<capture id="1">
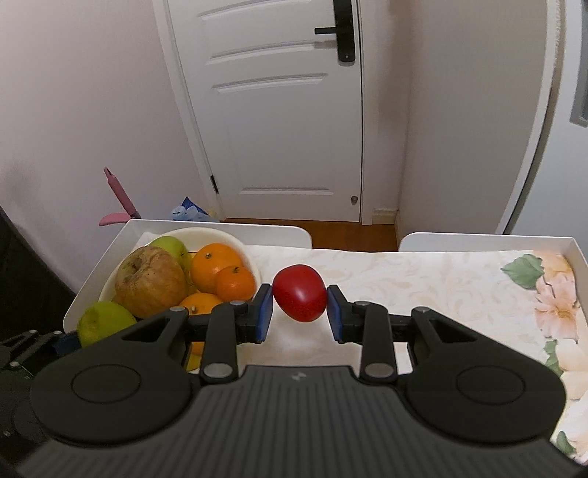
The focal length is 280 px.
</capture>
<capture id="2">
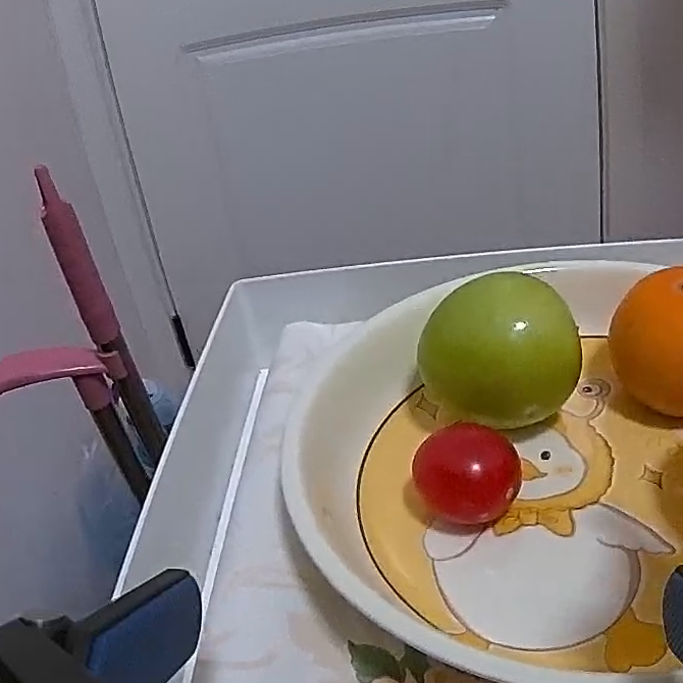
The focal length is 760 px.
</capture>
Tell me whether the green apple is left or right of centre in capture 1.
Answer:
Left.
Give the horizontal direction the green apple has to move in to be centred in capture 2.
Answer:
Left.
